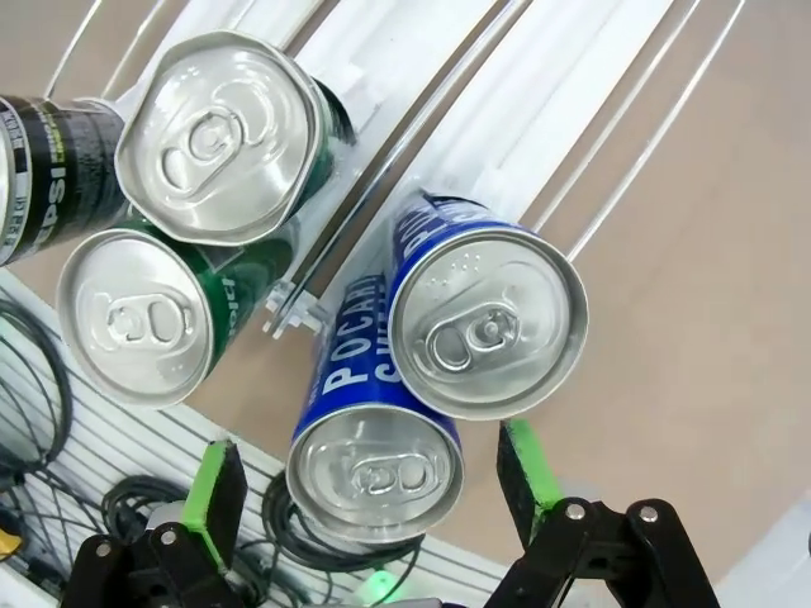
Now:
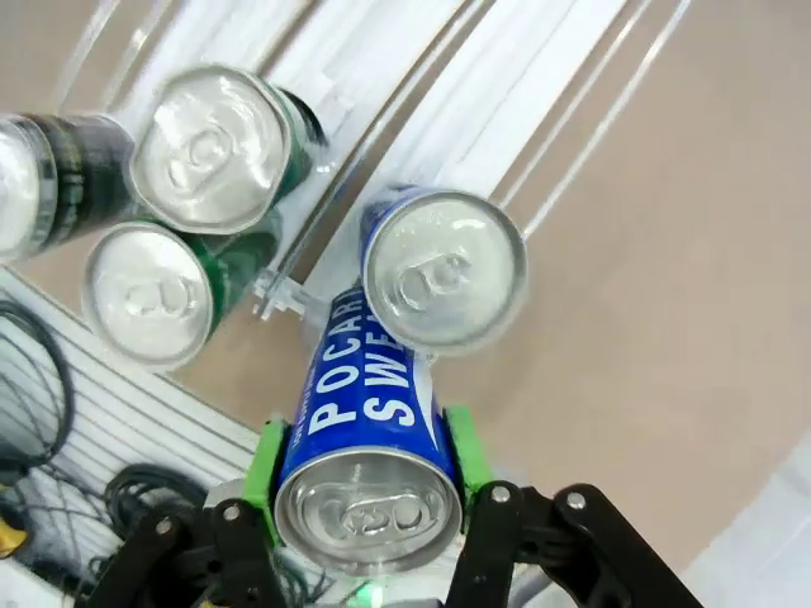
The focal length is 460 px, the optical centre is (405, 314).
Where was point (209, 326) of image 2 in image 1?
[210, 357]
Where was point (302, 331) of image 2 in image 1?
[315, 345]
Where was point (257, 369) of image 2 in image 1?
[266, 389]
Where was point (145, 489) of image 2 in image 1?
[143, 502]
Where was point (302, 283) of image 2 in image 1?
[319, 296]
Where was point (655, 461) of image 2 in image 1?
[682, 491]
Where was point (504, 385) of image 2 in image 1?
[534, 413]
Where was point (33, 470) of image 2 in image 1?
[28, 476]
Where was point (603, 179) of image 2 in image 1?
[649, 193]
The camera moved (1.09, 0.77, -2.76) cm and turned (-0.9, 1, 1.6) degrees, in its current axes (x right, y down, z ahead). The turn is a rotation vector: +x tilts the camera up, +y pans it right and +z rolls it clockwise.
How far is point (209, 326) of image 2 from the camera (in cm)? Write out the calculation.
In image 1: (210, 357)
Lens distortion: too large to triangulate
Estimated depth ≈ 13.9 cm
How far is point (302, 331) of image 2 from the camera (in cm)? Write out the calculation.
In image 1: (315, 345)
Lens distortion: small
Corrected for the turn = (315, 345) rotated by (0.9, -1, -1.6) degrees = (308, 340)
Shift in y = 340 − 331 = 9 px, too small to triangulate
Estimated depth ≈ 29.0 cm
